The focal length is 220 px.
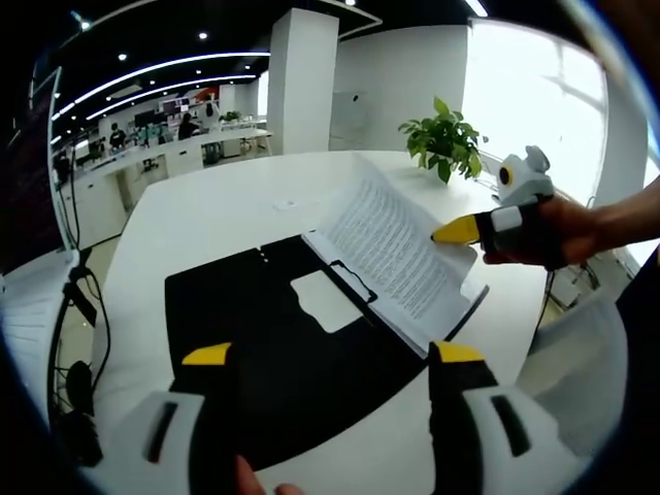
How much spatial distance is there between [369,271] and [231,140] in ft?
16.36

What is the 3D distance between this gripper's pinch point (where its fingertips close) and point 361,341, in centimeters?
14.4

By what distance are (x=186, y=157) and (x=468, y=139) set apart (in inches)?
89.27

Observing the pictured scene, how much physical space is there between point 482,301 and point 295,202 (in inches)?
18.88

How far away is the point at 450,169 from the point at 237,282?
2.749ft

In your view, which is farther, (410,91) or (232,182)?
(410,91)

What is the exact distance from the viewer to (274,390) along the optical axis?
0.18 metres

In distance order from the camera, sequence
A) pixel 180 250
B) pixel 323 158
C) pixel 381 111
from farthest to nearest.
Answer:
1. pixel 381 111
2. pixel 323 158
3. pixel 180 250

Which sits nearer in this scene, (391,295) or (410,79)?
(391,295)

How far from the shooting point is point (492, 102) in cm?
145.4

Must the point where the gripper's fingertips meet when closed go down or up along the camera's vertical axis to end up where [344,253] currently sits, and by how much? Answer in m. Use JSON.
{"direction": "up", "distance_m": 0.049}

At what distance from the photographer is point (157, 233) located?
0.40 meters

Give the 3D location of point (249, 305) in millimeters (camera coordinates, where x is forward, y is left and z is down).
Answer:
(274, 114, 80)

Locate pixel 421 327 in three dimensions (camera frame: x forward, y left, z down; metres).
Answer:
(0.253, -0.115, 0.104)

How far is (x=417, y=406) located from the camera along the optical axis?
17.4 centimetres

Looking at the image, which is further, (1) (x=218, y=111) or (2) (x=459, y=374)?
(1) (x=218, y=111)

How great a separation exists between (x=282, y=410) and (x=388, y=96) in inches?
128.69

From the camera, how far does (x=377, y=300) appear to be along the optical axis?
290 millimetres

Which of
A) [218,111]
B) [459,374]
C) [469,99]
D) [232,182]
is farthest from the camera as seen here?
[218,111]

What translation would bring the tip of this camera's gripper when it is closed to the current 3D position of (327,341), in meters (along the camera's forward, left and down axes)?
(0.126, 0.010, 0.054)

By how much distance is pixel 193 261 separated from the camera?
33.5 centimetres

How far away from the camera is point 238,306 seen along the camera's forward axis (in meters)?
0.27

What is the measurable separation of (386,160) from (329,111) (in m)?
2.14

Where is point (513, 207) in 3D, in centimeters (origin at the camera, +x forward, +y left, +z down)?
(15.6, -17.7, -3.9)

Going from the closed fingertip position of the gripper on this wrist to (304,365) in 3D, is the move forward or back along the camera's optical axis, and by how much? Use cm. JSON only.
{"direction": "forward", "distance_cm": 9.8}

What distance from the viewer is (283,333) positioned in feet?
0.81

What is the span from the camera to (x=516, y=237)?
165mm
